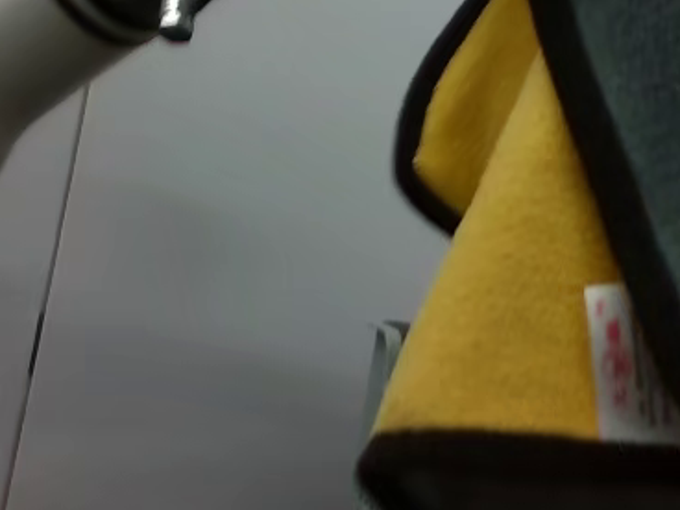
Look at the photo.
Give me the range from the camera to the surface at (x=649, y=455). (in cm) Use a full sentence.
Along the camera's viewing axis, the surface at (x=649, y=455) is 19.2 cm out.

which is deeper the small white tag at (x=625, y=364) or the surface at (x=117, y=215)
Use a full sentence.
When the small white tag at (x=625, y=364) and the surface at (x=117, y=215) are compared by camera distance, the farther is the surface at (x=117, y=215).

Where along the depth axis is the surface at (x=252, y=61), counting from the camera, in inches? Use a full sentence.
In camera coordinates, the surface at (x=252, y=61) has a depth of 28.9 in.

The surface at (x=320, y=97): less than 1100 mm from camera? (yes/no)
yes

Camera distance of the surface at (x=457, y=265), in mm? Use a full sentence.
Along the camera's viewing axis, the surface at (x=457, y=265) is 222 mm out.

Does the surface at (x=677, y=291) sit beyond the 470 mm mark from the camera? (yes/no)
no

